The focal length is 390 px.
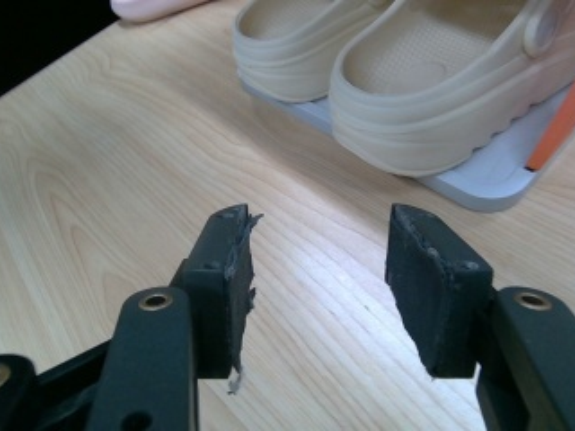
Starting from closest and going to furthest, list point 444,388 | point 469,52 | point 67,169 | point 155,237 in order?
point 444,388
point 469,52
point 155,237
point 67,169

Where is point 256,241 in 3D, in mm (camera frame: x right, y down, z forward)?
(-19, 16, 239)

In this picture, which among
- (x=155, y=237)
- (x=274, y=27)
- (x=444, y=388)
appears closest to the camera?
(x=444, y=388)

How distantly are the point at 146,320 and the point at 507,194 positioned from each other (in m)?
0.195

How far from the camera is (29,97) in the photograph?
41.9cm

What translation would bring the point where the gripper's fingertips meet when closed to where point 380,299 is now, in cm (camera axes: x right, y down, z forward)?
(3.8, 3.6, 8.8)

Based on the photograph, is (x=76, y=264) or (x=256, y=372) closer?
(x=256, y=372)

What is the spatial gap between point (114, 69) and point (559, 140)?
0.401 m

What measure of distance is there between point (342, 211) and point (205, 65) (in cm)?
22.0

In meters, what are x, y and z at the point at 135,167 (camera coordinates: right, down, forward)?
(-0.120, -0.038, 0.307)

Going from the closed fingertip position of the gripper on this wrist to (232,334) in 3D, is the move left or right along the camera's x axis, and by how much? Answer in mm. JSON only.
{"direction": "left", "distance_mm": 20}

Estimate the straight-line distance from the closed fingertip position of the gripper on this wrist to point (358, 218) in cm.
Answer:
12.3

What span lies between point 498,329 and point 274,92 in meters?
0.238

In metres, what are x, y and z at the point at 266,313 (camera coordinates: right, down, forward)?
(-0.011, 0.053, 0.211)

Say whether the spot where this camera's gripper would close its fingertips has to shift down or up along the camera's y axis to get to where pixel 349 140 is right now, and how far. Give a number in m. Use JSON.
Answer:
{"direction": "up", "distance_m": 0.048}

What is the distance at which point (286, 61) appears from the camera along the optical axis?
10.02 inches

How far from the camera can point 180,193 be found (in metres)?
0.279

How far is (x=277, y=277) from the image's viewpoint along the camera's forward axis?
222 mm

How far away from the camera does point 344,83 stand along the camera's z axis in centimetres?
20.2

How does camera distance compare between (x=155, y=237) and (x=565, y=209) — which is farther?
(x=155, y=237)

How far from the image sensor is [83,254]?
27.0cm

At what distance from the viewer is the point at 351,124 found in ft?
0.679

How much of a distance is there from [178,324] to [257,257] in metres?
0.168

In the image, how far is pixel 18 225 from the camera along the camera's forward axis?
0.304 meters

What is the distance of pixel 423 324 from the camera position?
0.084 metres

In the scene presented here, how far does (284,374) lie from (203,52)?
0.315 m

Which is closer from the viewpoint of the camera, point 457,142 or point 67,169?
point 457,142
